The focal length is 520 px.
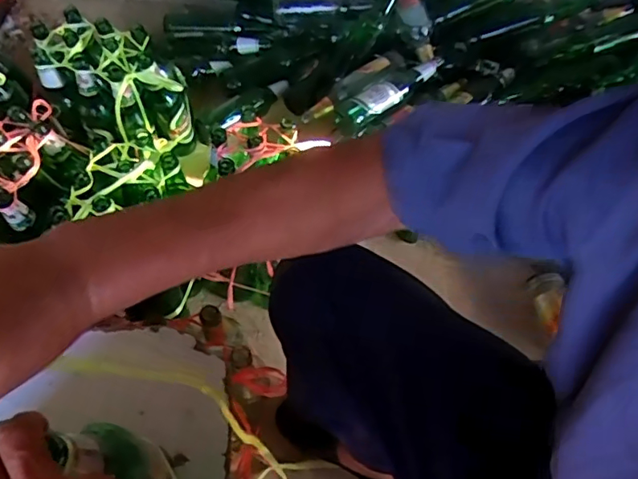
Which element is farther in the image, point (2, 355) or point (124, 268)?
point (124, 268)

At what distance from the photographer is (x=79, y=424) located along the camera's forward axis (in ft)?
1.801

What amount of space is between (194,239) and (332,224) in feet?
0.296

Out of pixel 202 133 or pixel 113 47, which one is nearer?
pixel 113 47

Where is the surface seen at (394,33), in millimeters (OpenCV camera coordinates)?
(168, -460, 1163)

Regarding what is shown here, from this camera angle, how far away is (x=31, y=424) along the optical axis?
0.951 feet

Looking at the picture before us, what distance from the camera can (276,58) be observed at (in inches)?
46.10

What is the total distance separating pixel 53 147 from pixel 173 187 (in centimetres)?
19.0

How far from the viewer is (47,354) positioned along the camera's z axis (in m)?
0.280

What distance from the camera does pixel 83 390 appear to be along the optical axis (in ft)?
1.815

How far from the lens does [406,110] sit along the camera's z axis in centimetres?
107.8

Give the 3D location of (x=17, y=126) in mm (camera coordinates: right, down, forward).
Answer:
(-465, -174, 803)

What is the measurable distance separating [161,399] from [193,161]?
0.622 meters

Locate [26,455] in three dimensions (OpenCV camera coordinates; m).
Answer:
(-0.152, 0.112, 0.271)

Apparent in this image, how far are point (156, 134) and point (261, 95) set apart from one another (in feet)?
0.873

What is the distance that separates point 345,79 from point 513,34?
14.32 inches

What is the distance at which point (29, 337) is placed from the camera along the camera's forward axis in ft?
0.886

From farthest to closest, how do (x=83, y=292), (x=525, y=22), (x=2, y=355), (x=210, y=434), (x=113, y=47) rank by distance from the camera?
1. (x=525, y=22)
2. (x=113, y=47)
3. (x=210, y=434)
4. (x=83, y=292)
5. (x=2, y=355)

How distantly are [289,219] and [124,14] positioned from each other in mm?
1182

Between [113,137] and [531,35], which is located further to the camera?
[531,35]

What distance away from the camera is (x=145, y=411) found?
566 millimetres

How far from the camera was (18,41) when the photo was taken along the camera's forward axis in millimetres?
1195

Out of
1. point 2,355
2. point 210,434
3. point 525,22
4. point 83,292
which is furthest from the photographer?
point 525,22
